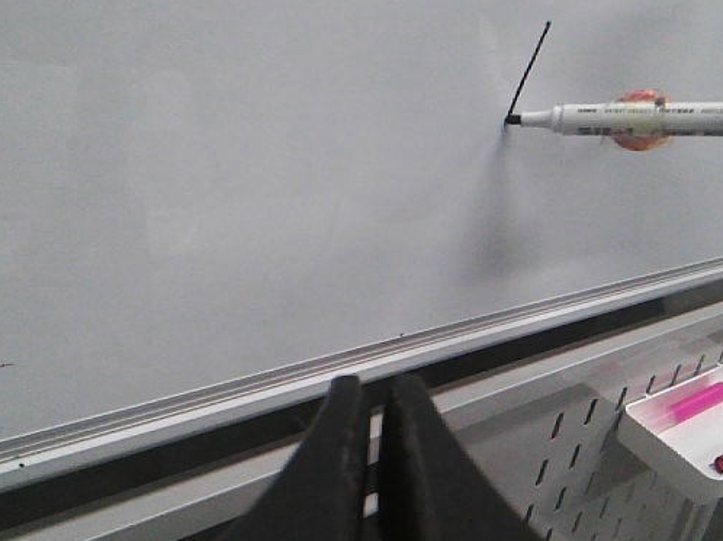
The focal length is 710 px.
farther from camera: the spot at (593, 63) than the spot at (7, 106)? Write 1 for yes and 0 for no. 1
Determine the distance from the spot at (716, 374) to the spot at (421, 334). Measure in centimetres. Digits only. 42.1
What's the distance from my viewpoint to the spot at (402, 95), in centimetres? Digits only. 29.7
